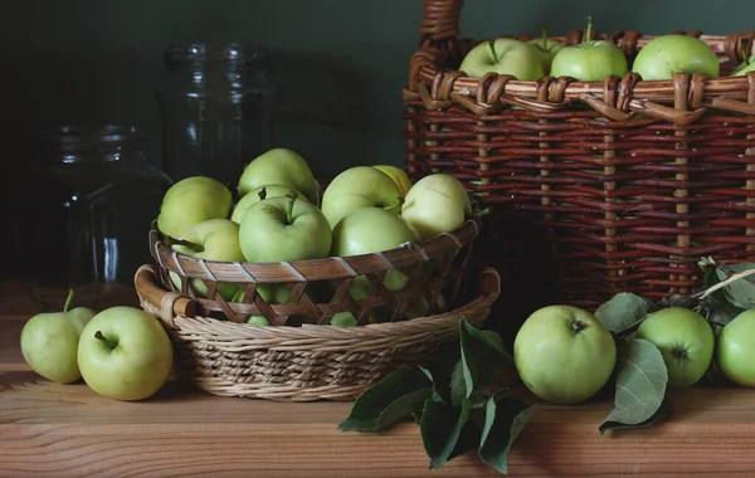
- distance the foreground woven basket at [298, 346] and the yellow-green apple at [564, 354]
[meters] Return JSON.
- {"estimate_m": 0.2}
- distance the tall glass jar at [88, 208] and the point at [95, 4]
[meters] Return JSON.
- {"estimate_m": 0.3}
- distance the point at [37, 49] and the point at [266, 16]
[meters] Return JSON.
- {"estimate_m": 0.2}
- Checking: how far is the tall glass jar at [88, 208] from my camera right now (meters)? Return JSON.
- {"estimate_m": 1.3}
